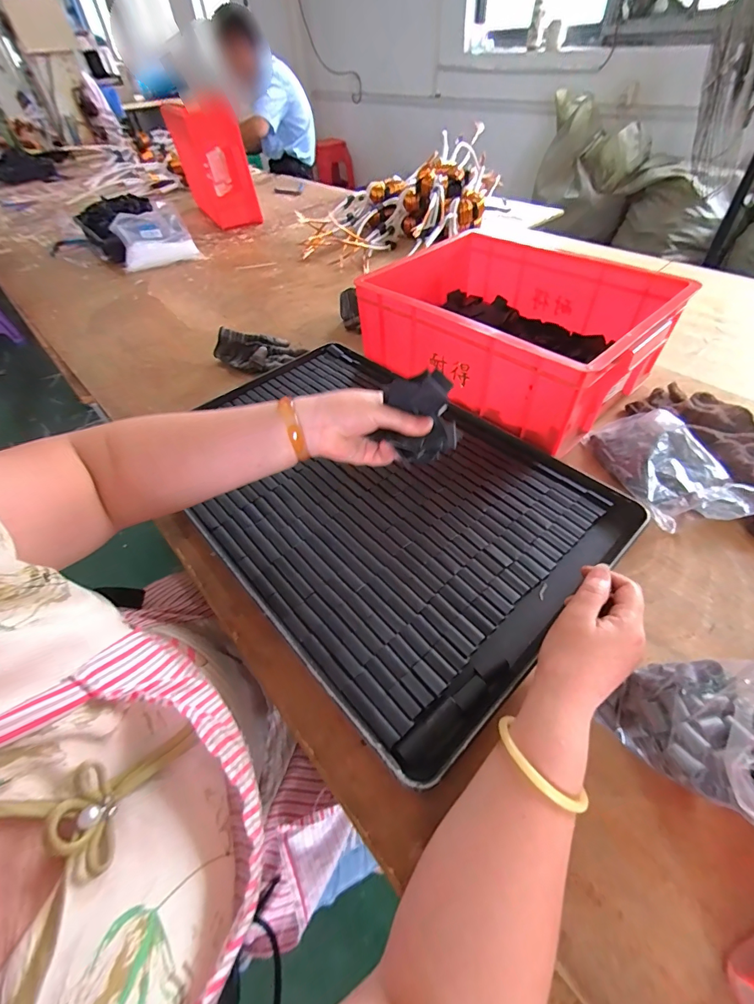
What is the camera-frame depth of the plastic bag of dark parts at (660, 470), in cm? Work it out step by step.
Opposite edges: (619, 418), (733, 520)
Physical size parallel to the image plane ≈ 19.3 cm
Size in pixels = √((733 − 619)² + (520 − 418)²) = 153 px
Focal length ≈ 400 px
Depth = focal length × physical size / size in pixels = 400 × 19.3 / 153 = 50.5 cm
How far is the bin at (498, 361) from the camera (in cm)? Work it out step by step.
Opposite edges: (384, 266), (630, 395)
Physical size parallel to the image plane ≈ 44.1 cm
Size in pixels = √((630 − 384)² + (395 − 266)²) = 278 px
Depth = focal length × physical size / size in pixels = 400 × 44.1 / 278 = 63.5 cm
